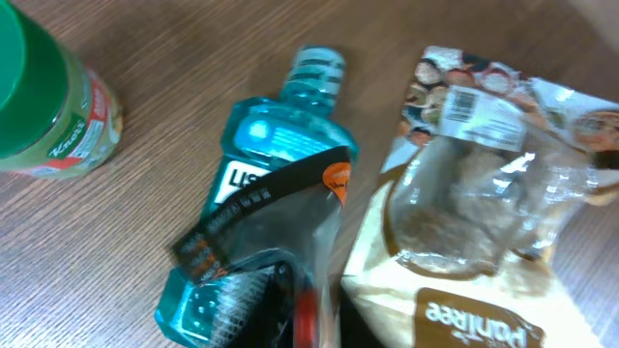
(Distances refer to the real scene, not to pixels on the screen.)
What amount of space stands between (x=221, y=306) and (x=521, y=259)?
0.176 metres

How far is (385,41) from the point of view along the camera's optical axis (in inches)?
9.03

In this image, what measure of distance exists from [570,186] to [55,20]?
34.1 centimetres

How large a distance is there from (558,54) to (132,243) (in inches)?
13.48

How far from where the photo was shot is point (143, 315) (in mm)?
182

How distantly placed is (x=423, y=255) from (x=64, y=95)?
0.198m

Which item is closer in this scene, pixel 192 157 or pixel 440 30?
pixel 192 157

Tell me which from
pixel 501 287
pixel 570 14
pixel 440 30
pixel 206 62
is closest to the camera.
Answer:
pixel 501 287

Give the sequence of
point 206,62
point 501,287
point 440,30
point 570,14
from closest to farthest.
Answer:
point 501,287
point 206,62
point 440,30
point 570,14

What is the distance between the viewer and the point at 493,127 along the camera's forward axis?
0.671 feet

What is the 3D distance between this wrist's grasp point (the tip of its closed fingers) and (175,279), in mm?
92

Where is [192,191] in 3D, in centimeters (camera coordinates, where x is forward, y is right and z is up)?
(19.5, -7.1, -1.2)

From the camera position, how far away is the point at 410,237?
0.193 m

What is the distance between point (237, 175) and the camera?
6.48 inches

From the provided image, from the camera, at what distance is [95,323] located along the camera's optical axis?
17.8 centimetres

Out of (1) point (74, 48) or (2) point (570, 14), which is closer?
(1) point (74, 48)

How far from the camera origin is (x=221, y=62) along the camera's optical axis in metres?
0.210

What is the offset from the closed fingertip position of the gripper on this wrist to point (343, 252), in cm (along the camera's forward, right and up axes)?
(10.8, 2.4, -1.7)

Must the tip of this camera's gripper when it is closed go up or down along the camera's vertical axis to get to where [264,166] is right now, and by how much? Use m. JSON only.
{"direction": "up", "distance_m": 0.038}

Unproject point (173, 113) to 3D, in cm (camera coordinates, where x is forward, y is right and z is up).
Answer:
(20.1, -8.5, 3.8)

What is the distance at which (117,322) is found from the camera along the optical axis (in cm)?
17.9

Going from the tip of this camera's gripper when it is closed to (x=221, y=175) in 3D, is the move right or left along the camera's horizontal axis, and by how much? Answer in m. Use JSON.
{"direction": "left", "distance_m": 0.045}

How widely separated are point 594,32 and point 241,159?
1.014 feet

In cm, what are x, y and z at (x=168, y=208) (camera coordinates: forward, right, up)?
(19.2, -8.5, -2.2)

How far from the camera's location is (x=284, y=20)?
0.220 meters

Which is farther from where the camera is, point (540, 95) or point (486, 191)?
point (540, 95)

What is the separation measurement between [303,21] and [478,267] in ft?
0.644
